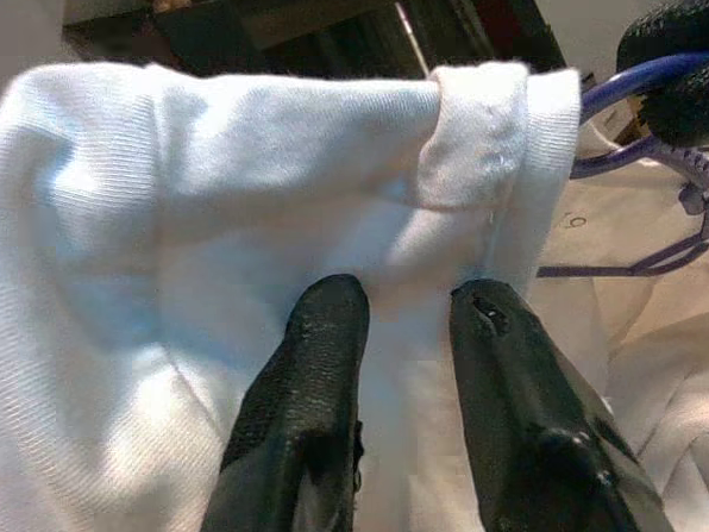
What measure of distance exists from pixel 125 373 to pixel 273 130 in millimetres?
47

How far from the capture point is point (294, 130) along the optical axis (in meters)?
0.081

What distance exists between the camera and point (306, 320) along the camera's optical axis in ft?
0.255

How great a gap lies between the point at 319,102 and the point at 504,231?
0.044 m

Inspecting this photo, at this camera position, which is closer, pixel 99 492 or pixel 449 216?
pixel 99 492

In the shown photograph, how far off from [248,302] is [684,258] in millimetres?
170

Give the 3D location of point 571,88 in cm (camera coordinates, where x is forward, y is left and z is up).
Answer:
(8.8, -4.0, 3.3)

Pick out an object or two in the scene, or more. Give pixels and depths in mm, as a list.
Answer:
- white fabric (193, 193): 80 mm

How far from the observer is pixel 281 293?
0.096 m

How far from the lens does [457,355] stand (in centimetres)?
8.9

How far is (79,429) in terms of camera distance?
0.230 ft

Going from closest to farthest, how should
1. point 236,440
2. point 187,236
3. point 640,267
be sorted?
1. point 236,440
2. point 187,236
3. point 640,267

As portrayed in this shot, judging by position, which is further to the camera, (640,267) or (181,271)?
(640,267)

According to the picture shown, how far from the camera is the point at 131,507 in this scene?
0.222 ft

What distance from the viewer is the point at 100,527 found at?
6.6 cm

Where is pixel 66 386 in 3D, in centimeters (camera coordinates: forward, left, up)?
(7.1, 4.2, -1.8)

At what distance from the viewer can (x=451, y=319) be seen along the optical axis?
0.312ft

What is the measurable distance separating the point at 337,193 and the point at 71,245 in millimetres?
45
